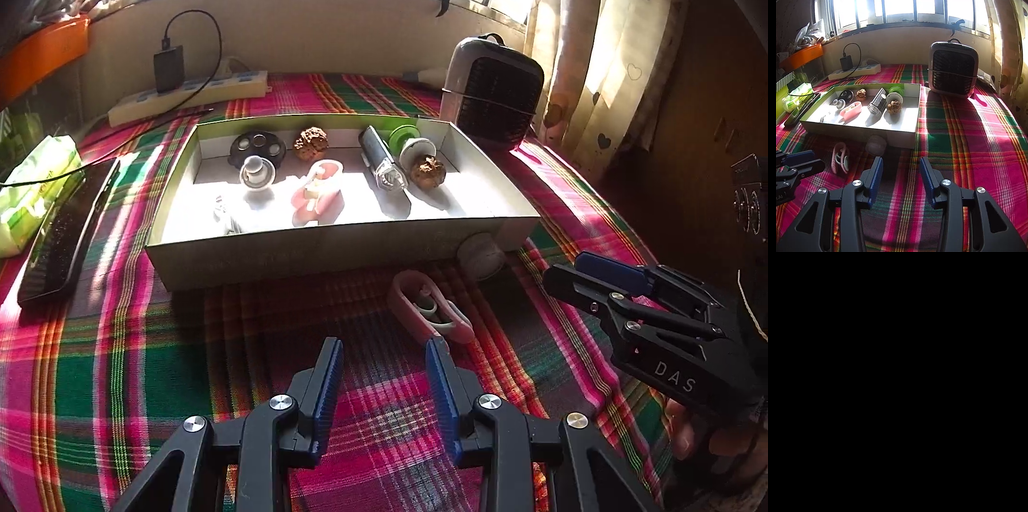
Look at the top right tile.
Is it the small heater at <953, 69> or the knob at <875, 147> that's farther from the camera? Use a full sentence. Looking at the small heater at <953, 69> and the knob at <875, 147>, the one further back is the small heater.
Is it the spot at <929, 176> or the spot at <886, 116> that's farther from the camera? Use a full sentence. Looking at the spot at <929, 176> and the spot at <886, 116>, the one further back is the spot at <886, 116>.
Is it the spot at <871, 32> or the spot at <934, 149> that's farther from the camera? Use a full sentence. Looking at the spot at <871, 32> and the spot at <934, 149>, the one further back is the spot at <871, 32>.
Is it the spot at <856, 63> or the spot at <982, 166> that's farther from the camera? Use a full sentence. Looking at the spot at <856, 63> and the spot at <982, 166>, the one further back is the spot at <856, 63>.
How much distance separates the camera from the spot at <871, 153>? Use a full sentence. The spot at <871, 153> sits 159 mm from the camera.
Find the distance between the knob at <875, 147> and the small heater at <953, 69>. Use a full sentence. Between the knob at <875, 147> and the small heater at <953, 69>, the distance is 225 mm.
